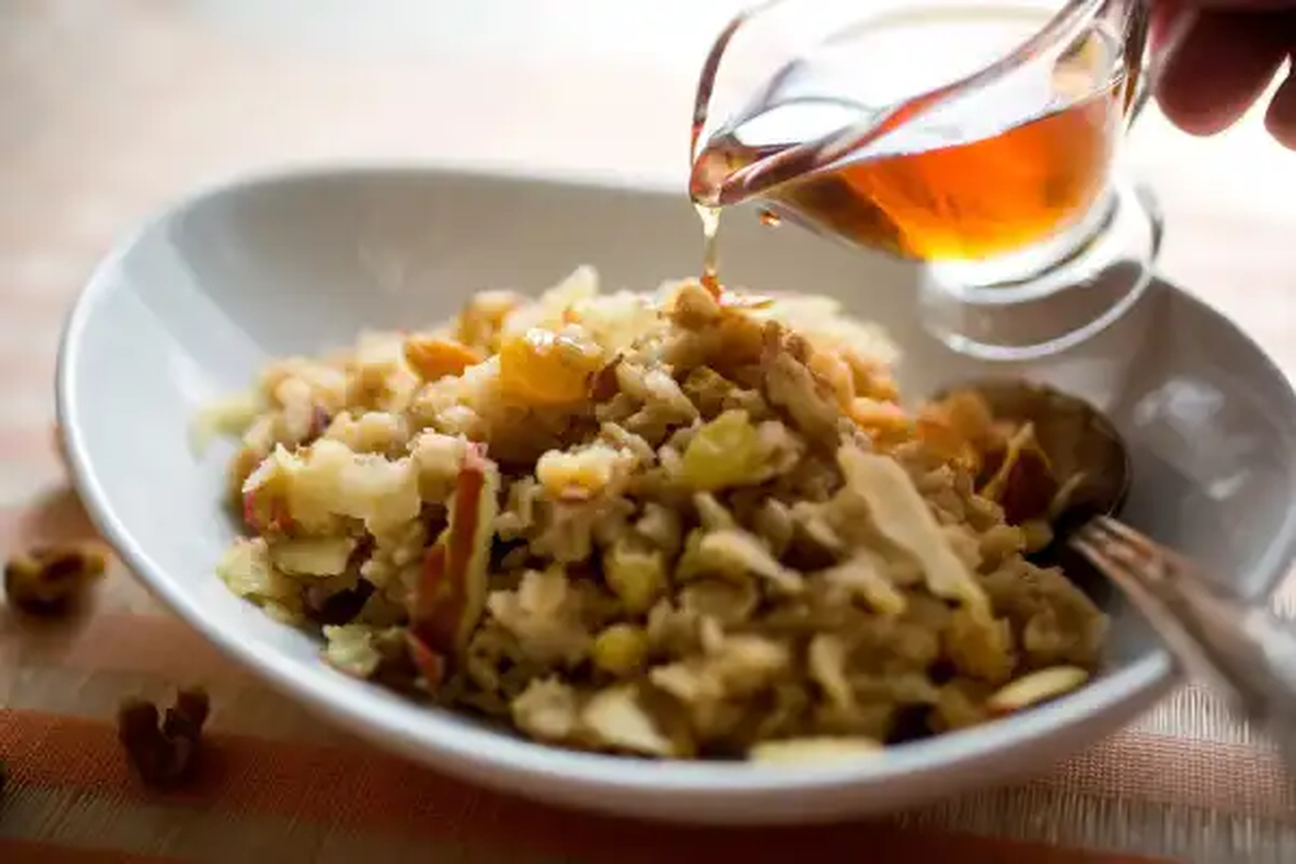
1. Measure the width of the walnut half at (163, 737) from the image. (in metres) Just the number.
0.018
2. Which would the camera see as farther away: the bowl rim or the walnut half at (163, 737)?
walnut half
